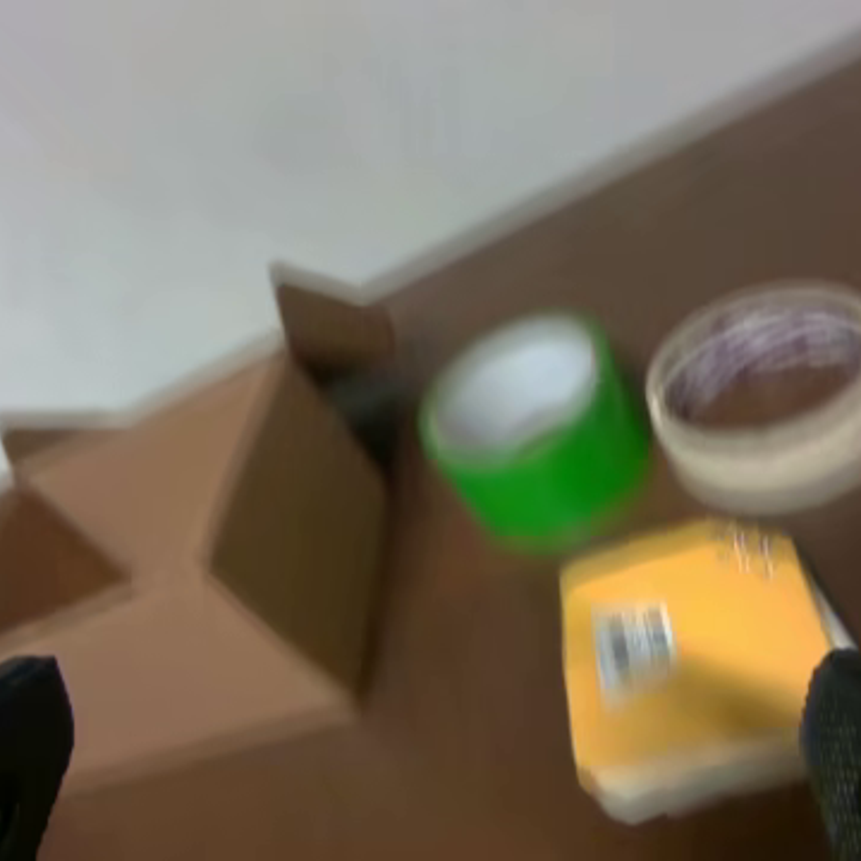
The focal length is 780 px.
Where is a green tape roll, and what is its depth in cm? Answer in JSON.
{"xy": [536, 441], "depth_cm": 29.6}
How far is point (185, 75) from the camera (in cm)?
52.9
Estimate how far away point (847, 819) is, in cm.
8.6
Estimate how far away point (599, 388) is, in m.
0.302
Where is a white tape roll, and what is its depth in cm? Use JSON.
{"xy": [797, 326], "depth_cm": 32.2}
